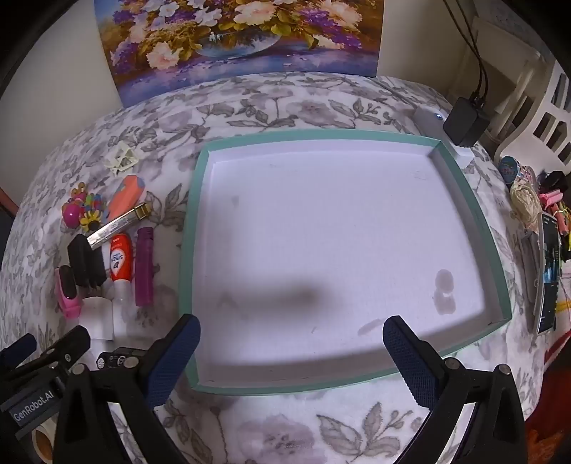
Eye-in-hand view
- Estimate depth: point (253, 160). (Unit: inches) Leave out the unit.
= 8.9
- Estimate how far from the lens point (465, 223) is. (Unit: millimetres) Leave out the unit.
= 191
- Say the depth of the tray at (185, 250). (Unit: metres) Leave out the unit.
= 0.161
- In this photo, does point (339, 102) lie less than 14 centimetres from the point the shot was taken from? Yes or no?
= no
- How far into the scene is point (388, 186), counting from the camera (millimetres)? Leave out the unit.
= 211
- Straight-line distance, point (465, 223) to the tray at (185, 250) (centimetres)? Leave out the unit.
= 29.0
